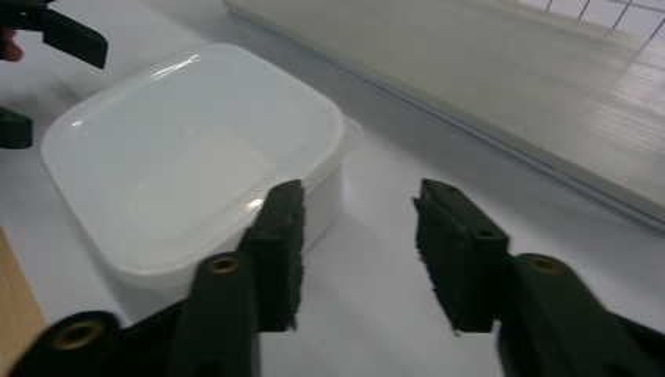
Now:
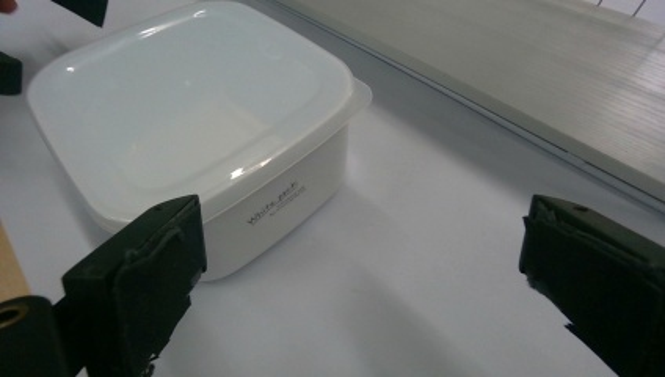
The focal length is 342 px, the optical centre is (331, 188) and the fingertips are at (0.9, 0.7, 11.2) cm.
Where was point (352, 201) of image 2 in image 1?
[349, 228]
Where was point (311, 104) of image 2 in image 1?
[306, 146]
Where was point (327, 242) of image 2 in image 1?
[327, 270]
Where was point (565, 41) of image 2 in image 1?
[548, 58]
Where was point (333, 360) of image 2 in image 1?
out of view
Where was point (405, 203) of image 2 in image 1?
[400, 227]
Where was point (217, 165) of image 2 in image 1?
[227, 208]
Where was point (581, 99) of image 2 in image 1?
[565, 116]
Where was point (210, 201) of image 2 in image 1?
[223, 245]
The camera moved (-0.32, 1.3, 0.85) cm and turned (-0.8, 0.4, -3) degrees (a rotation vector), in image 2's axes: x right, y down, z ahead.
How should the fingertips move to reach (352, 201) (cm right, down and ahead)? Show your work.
Same point in image 1: (349, 228)
Lens distortion: small
Corrected for the turn = (349, 228) rotated by (0.8, -0.4, 3) degrees = (345, 224)
Shift in y = 224 - 201 = 23 px
Pixels from centre = 224 - 188 = 36 px
Depth = (focal length * move down - pixels from centre * move ahead) / shift = (342 * 1.3 - 36 * 0.85) / 23 = (444.6 - 30.6) / 23 = 414 / 23 = 18.0 cm
Right of the camera = (x - centre x) * depth / focal length = (352 - 331) * 18.0 / 342 = 1.1 cm
Down from the camera = (y - centre y) * depth / focal length = (201 - 188) * 18.0 / 342 = 0.7 cm
From the fingertips = (right, down, depth) - fingertips = (1.1, 0.7, 18.0) - (0.9, 0.7, 11.2) = (0.2, 0.0, 6.8) cm
Would closing now pinch that exact spot? no
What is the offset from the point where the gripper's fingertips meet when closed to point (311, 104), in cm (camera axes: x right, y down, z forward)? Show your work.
Same point in image 1: (306, 146)
Lens distortion: small
Corrected for the turn = (306, 146) rotated by (0.8, -0.4, 3) degrees = (306, 140)
Shift in y = 140 - 104 = 36 px
Pixels from centre = 140 - 188 = -48 px
Depth = (focal length * move down - pixels from centre * move ahead) / shift = (342 * 1.3 - (-48) * 0.85) / 36 = (444.6 - (-40.8)) / 36 = 485.4 / 36 = 13.5 cm
Right of the camera = (x - centre x) * depth / focal length = (311 - 331) * 13.5 / 342 = -0.8 cm
Down from the camera = (y - centre y) * depth / focal length = (104 - 188) * 13.5 / 342 = -3.3 cm
From the fingertips = (right, down, depth) - fingertips = (-0.8, -3.3, 13.5) - (0.9, 0.7, 11.2) = (-1.7, -4.0, 2.3) cm
Would closing now pinch that exact spot? no
